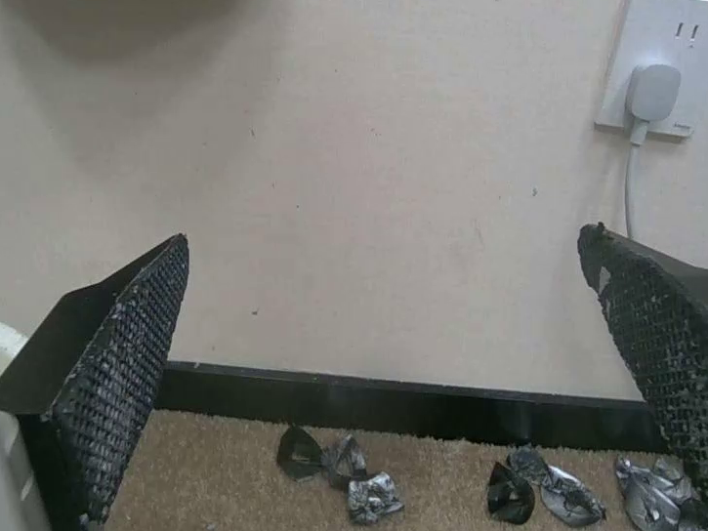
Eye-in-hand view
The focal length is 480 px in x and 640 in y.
If I'm looking through this camera, how far away is the wall socket near (665,60) in centimetres? No need to be exact.
=> 42
If I'm looking through this camera, how far away is the spot at (139,496) in centimetres? No need to be exact.
=> 49
If I'm looking through this camera, how far away is the spot at (180,0) in centimetres? No need to be exact.
=> 39
If I'm looking through this camera, how far away is the spot at (247,470) in centimetres? No need to be exact.
=> 52
If I'm looking through this camera, how far away is the spot at (431,406) in centimetres? No need to be exact.
=> 55
If I'm looking through this camera, how far away is the spot at (297,187) in centimetres? No need to be exact.
=> 46
The spot at (459,347) is it farther from camera than the spot at (190,175)?
=> Yep.
Quick check: how far is the wall socket near (665,60) from the spot at (431,406) in centimetres? No need to be exact.
=> 35
